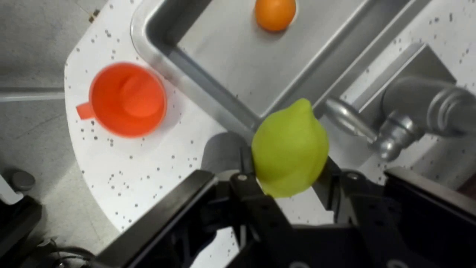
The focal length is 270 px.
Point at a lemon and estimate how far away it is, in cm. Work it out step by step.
Position in the image: (291, 145)
Opposite edges: (270, 114), (308, 187)
Apparent size = √((308 - 270)² + (187 - 114)²) = 82 px
True size ≈ 4.5 cm
Distance = focal length × true size / apparent size = 270 × 4.5 / 82 = 14.8 cm
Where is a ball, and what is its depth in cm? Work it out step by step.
Position in the image: (275, 14)
Opposite edges: (254, 16), (294, 16)
Apparent size = 294 - 254 = 40 px
True size ≈ 3.8 cm
Distance = focal length × true size / apparent size = 270 × 3.8 / 40 = 25.6 cm
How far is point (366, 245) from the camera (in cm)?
7.7
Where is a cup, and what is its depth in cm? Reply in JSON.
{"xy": [128, 99], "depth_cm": 24.3}
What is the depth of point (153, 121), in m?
0.23
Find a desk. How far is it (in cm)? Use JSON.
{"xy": [149, 168], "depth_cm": 26.7}
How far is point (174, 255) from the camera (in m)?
0.08
